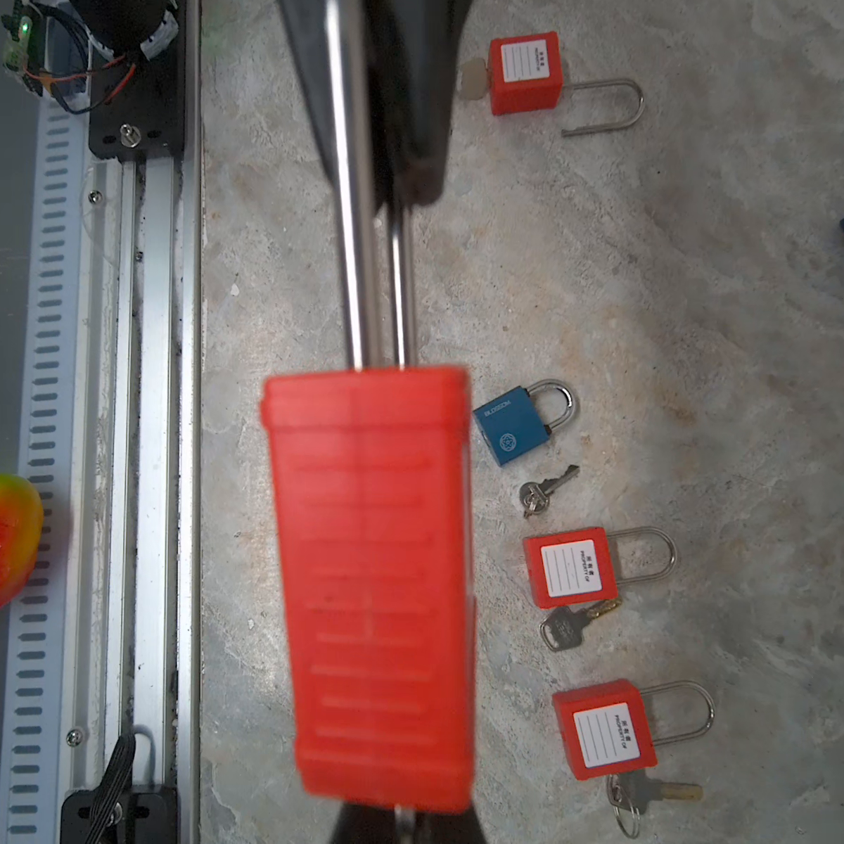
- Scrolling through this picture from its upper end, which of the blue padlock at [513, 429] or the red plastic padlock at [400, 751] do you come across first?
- the blue padlock
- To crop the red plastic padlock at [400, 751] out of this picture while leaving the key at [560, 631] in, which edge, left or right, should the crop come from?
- left
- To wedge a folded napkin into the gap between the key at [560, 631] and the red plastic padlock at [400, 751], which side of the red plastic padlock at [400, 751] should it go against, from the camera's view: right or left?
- right
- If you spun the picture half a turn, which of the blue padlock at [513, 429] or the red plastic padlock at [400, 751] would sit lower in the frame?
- the blue padlock
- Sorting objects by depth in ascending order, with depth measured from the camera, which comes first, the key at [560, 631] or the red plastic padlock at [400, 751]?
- the red plastic padlock
